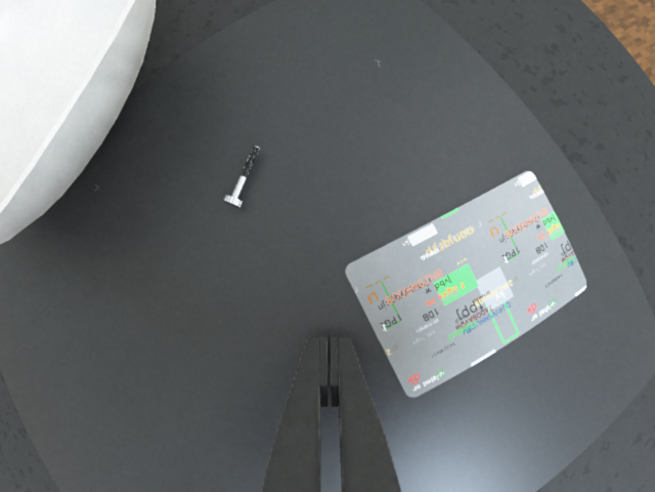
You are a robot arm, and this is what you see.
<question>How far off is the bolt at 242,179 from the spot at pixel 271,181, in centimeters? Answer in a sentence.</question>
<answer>The straight-line distance between the spot at pixel 271,181 and the bolt at 242,179 is 1.1 centimeters.</answer>
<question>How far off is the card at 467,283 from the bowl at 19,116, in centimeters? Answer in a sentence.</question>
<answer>The straight-line distance between the bowl at 19,116 and the card at 467,283 is 25.8 centimeters.</answer>
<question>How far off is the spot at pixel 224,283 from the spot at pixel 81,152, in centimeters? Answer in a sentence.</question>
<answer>The straight-line distance between the spot at pixel 81,152 and the spot at pixel 224,283 is 7.2 centimeters.</answer>
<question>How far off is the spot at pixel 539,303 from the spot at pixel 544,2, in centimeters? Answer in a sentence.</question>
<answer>The straight-line distance between the spot at pixel 544,2 and the spot at pixel 539,303 is 16.6 centimeters.</answer>
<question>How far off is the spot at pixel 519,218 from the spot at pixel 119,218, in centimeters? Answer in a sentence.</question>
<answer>The straight-line distance between the spot at pixel 119,218 and the spot at pixel 519,218 is 16.5 centimeters.</answer>
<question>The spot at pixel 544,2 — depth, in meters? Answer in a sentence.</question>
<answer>The spot at pixel 544,2 lies at roughly 0.139 meters from the camera.</answer>
